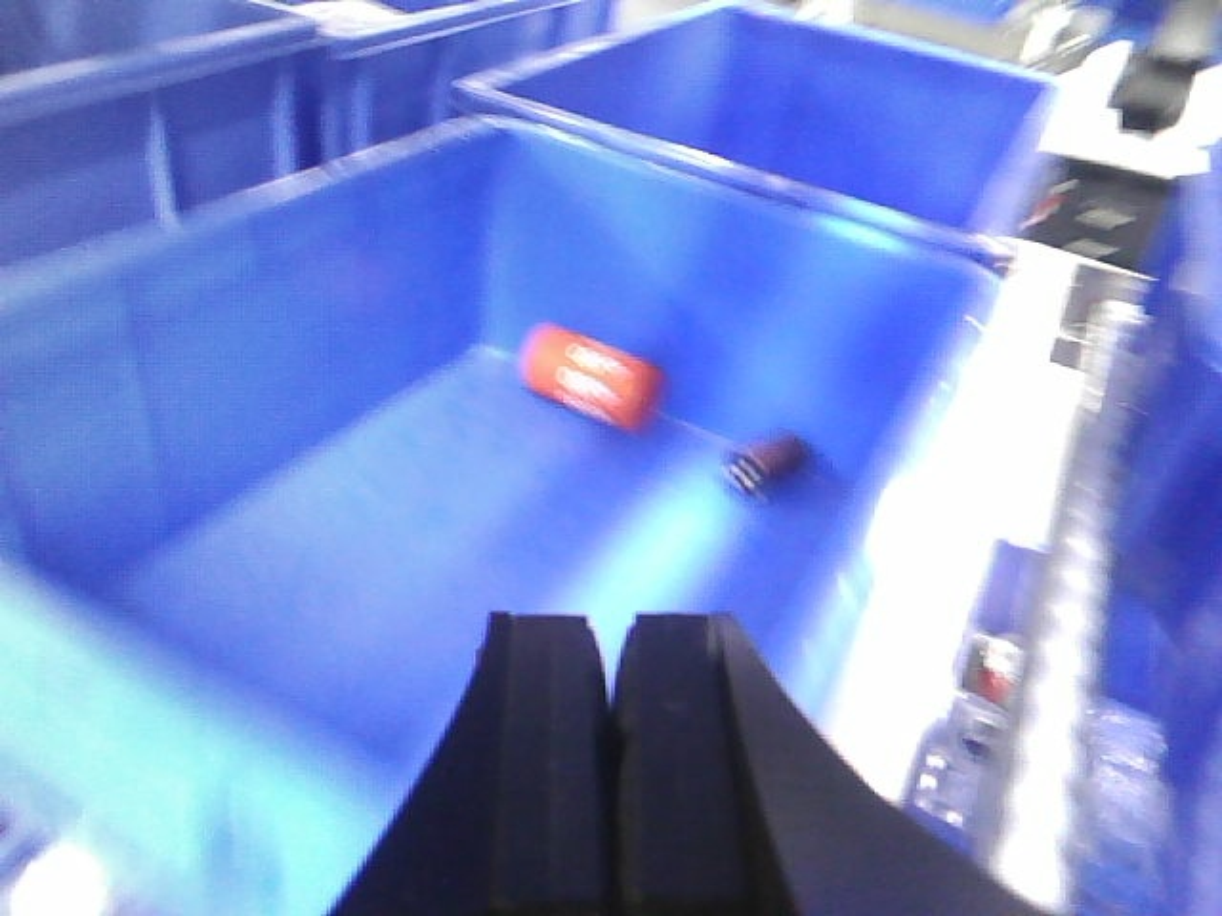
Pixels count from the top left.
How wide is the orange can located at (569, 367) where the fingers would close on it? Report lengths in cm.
4.5 centimeters
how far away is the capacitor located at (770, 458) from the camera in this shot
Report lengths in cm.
56.2 centimeters
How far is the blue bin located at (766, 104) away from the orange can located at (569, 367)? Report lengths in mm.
450 millimeters
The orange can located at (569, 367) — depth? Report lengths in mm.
600 millimeters
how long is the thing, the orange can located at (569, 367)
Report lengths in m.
0.094 meters
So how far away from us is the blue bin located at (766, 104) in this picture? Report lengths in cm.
91.3 centimeters
